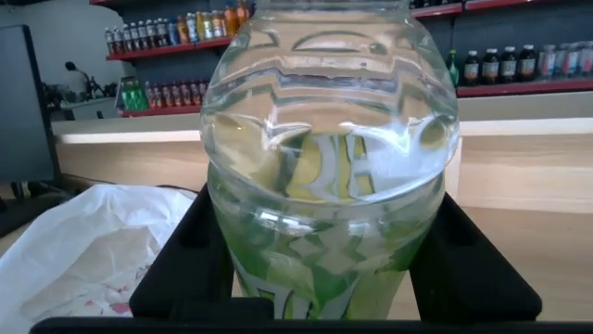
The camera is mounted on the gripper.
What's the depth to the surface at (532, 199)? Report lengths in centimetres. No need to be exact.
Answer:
Looks like 46 cm.
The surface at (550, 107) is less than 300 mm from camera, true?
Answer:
No.
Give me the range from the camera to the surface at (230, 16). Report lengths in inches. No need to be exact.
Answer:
Depth: 71 in.
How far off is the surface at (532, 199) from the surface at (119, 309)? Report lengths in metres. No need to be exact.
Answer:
Looks like 0.61 m.
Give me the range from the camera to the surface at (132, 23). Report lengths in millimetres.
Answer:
1913 mm.
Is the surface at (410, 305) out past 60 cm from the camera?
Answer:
No.
